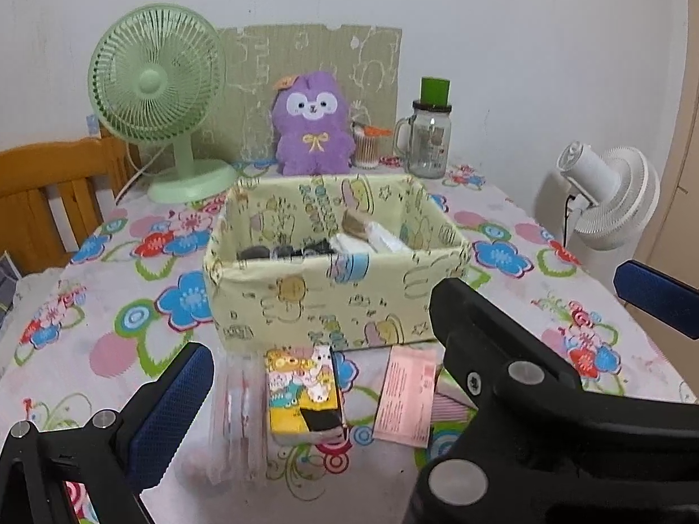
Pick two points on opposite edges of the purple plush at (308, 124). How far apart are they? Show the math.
Actual span ≈ 13.1 cm
Edges: (275, 129), (348, 120)
Span in pixels = √((348 - 275)² + (129 - 120)²) = 74 px
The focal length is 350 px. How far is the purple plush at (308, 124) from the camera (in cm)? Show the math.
Distance from the camera = focal length × actual span / span in pixels = 350 × 13.1 / 74 = 62.0 cm
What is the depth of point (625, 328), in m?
0.299
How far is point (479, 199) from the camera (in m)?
0.566
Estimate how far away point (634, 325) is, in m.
0.303
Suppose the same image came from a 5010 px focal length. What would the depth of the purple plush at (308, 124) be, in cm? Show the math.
Distance from the camera = focal length × actual span / span in pixels = 5010 × 13.1 / 74 = 886.9 cm
